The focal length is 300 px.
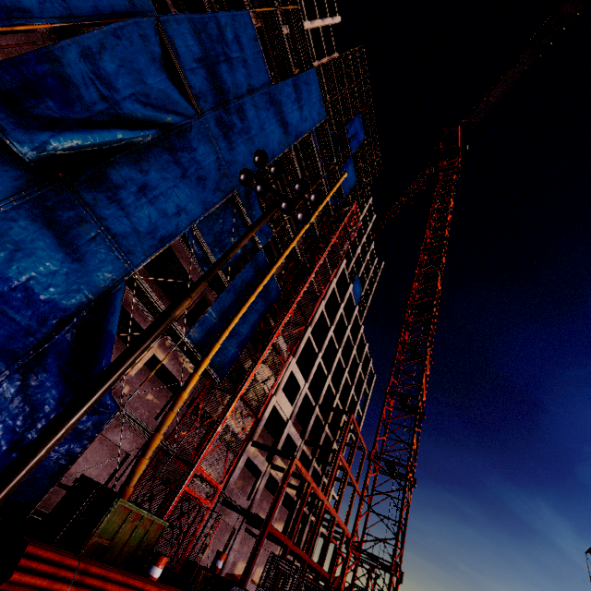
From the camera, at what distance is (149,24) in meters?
12.5

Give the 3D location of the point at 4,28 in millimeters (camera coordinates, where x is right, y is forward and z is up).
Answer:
(-8742, 8867, 8022)

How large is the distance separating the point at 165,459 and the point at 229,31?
23490 millimetres

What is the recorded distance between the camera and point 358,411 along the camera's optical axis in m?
45.5

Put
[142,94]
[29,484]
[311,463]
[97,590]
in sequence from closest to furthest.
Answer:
[97,590], [29,484], [142,94], [311,463]

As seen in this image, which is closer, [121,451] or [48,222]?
[48,222]

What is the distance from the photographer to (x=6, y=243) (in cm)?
902

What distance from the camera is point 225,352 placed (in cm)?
1723

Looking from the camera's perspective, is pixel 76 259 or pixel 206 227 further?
pixel 206 227

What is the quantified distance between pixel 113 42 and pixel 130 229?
22.8 ft

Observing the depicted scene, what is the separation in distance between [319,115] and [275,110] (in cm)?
735

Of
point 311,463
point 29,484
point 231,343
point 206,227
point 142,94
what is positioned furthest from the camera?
point 311,463

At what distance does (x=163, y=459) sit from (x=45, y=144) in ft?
50.2

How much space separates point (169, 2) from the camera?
1574 cm

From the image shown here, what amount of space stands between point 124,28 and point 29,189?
25.1 feet

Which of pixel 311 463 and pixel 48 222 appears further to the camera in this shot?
pixel 311 463

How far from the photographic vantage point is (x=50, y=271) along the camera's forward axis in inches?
392

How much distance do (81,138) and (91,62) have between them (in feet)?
9.78

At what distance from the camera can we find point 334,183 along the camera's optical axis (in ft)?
96.6

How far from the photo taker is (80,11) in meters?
10.5

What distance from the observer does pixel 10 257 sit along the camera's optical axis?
358 inches

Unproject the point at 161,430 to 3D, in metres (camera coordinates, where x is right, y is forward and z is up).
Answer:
(-5.71, 12.55, -5.75)

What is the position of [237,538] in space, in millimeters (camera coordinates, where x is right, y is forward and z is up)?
(-4160, 21297, -17537)
